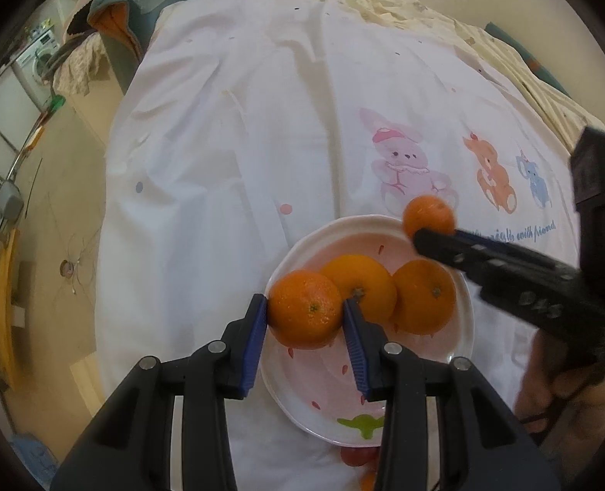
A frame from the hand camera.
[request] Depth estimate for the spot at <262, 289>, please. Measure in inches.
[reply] 7.1 in
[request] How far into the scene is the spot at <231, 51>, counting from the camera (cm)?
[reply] 27.8 cm
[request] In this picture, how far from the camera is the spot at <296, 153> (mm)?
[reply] 226 mm
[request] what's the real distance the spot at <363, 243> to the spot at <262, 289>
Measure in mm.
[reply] 94 mm
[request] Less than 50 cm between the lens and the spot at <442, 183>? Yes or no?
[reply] yes
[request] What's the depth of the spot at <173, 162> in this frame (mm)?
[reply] 186 mm
